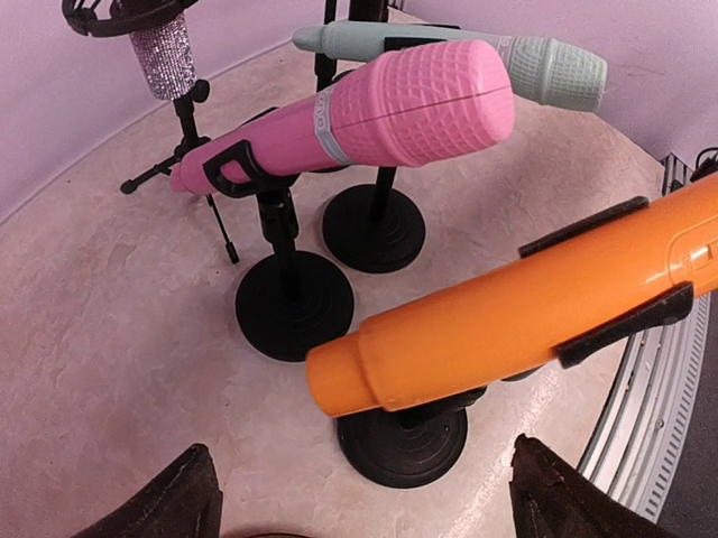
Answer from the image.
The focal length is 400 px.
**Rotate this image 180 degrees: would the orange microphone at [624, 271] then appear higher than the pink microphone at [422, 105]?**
yes

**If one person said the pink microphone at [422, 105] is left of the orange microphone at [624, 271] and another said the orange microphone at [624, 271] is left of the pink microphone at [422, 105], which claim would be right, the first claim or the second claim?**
the first claim

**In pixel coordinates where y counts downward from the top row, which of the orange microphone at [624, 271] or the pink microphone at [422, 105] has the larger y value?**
the orange microphone

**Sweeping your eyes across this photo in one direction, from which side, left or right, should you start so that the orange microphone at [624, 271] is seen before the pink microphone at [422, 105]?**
right

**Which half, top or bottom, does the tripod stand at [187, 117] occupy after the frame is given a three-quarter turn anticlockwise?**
top

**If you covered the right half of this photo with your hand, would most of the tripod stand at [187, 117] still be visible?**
yes

